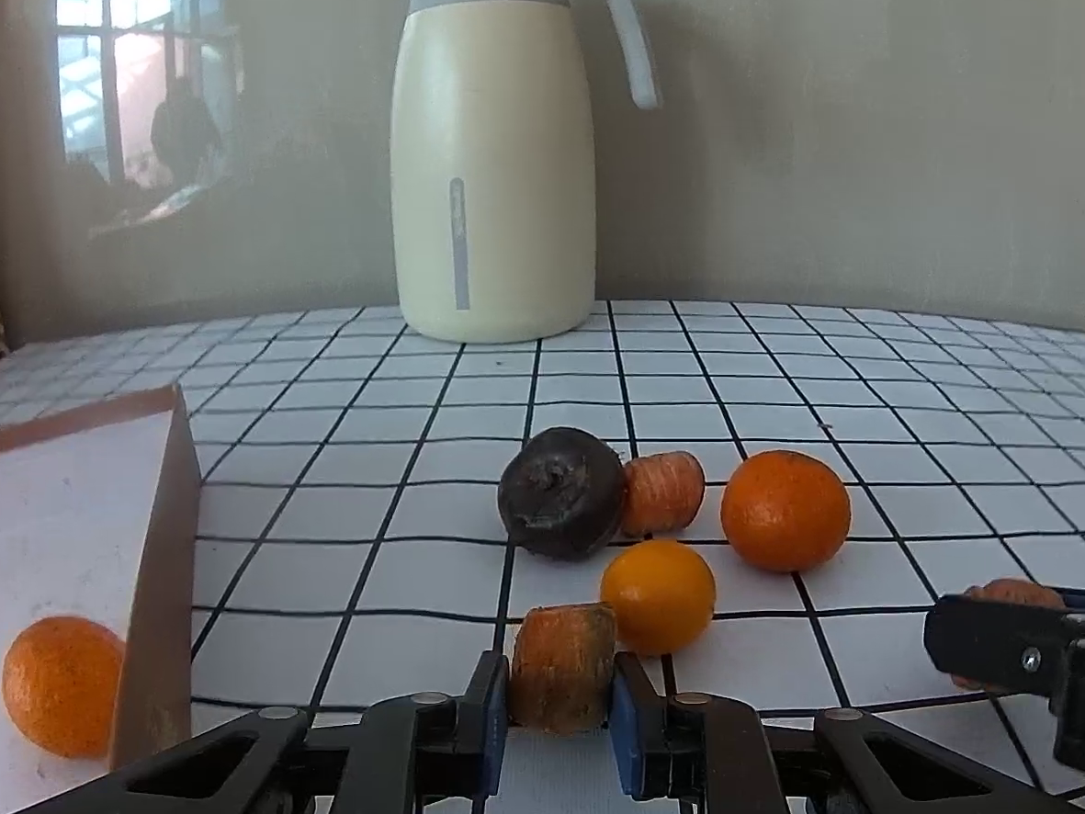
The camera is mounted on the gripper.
1. If the picture loses rows of pixels from its bottom, does the dark fruit located at (x=561, y=496) outlast the cream thermos jug?
No.
2. Does nudging the small orange located at (x=659, y=588) on its right side, as the camera sees it, move it closer or farther, relative to the cream thermos jug?
Closer.
3. Tearing strips off a print of this image starting at its bottom, which of the small orange located at (x=659, y=588) or the cream thermos jug is torn away first?
The small orange.
4. An arm moving in from the image's right side grabs the first object it reaches horizontally. Which is it, the cream thermos jug or the small orange located at (x=659, y=588)?
The small orange.
5. A robot reported the dark fruit located at (x=561, y=496) as the less distant object compared with the cream thermos jug. Was that report accurate?
Yes.
6. If this were one lens of a stereo pair, which would show the larger disparity between left and right images: the cream thermos jug or the dark fruit located at (x=561, y=496)?
The dark fruit.
